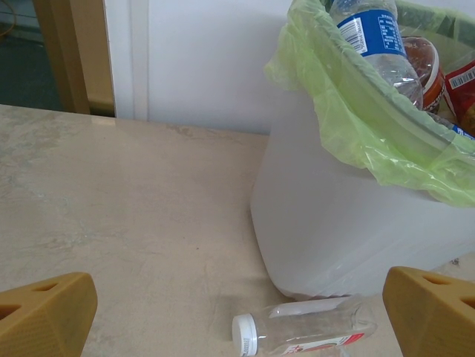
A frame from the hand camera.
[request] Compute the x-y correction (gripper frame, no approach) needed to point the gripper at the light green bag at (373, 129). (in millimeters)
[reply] 80 right; 22 up
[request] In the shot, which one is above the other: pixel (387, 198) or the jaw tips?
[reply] pixel (387, 198)
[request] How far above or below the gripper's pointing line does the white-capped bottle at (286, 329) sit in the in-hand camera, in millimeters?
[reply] 207 down
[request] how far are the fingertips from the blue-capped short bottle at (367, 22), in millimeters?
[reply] 221
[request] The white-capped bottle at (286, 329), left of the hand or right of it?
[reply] right
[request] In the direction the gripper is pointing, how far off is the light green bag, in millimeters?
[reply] 95
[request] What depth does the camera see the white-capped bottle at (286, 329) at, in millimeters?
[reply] 305
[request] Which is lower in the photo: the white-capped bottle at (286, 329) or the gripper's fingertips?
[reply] the white-capped bottle at (286, 329)
